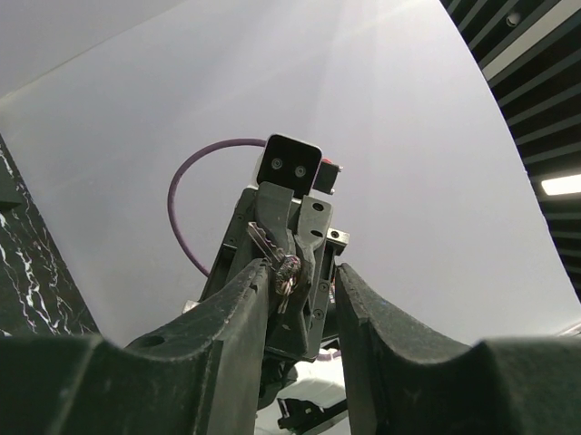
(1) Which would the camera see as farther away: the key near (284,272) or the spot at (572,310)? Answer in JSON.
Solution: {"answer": "spot at (572,310)"}
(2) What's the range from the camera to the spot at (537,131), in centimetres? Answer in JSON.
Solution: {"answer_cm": 247.6}
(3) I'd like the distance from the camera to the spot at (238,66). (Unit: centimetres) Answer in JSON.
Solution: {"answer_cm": 85.6}
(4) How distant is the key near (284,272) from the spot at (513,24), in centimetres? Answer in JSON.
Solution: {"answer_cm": 285.1}
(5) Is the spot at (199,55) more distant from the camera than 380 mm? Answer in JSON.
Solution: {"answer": true}
